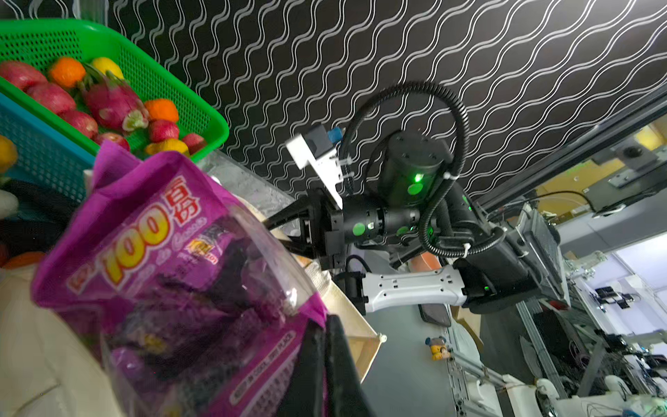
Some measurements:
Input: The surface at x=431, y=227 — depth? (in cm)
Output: 28.0 centimeters
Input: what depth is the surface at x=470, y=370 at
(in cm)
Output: 75.2 centimeters
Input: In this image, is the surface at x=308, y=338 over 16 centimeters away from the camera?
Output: no
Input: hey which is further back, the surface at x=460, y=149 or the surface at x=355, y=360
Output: the surface at x=355, y=360
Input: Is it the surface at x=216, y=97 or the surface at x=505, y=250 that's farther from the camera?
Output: the surface at x=216, y=97
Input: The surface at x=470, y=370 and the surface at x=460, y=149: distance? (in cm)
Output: 85.6 centimeters
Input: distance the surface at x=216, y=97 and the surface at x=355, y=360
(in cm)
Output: 62.5 centimeters
